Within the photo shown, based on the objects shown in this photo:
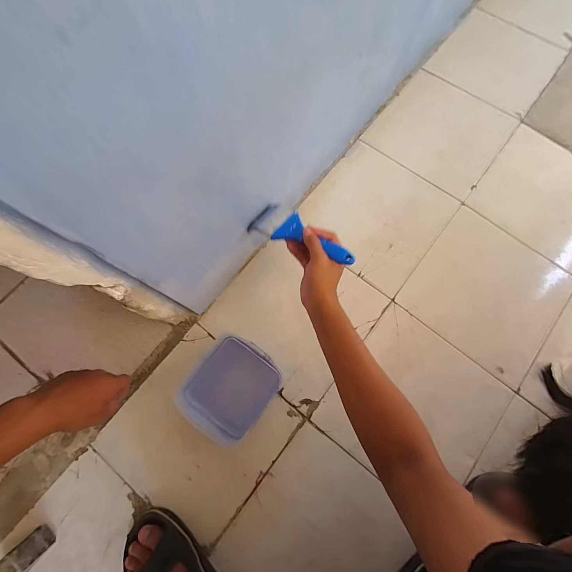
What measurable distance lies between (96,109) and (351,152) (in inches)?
25.34

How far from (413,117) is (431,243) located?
35.3 cm

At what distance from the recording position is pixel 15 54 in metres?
0.150

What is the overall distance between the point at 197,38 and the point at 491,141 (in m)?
0.771

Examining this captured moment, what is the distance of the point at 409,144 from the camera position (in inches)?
28.74

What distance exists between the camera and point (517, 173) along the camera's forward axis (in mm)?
713

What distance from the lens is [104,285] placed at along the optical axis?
34.4cm

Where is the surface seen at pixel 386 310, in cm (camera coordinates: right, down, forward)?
(21.6, 5.2, 61.7)

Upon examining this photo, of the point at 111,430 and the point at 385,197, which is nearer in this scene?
the point at 111,430

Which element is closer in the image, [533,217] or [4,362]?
[4,362]

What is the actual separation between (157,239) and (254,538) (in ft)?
1.744

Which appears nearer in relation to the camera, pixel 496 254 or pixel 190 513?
pixel 190 513

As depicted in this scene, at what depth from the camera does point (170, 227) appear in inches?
13.64

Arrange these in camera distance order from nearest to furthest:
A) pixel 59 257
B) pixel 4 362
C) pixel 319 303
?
pixel 59 257 < pixel 319 303 < pixel 4 362

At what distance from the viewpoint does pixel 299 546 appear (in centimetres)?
50.2

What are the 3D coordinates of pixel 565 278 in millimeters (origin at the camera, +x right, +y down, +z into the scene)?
(622, -17, 641)

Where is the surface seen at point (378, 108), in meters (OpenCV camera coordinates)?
(0.246, -0.472, 0.768)

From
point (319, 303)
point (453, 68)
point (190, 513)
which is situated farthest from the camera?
point (453, 68)

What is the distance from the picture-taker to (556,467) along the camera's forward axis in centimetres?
55.0

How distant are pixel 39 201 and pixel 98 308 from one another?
477 millimetres

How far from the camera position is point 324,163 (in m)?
0.687

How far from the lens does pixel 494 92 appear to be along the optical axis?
0.782 m

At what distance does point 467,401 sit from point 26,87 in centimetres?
75.0
